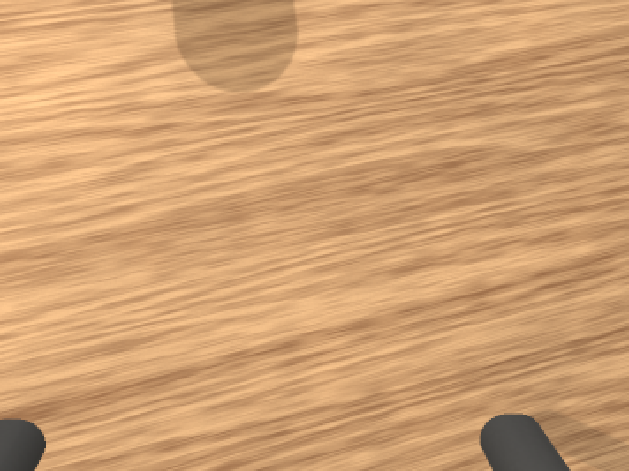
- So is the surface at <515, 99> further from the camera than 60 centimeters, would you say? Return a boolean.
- false
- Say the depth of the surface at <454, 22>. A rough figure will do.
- About 25 centimeters.
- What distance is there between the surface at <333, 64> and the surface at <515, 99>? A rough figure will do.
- Around 8 centimeters.
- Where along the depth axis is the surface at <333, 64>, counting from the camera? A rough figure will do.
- Looks like 24 centimeters.
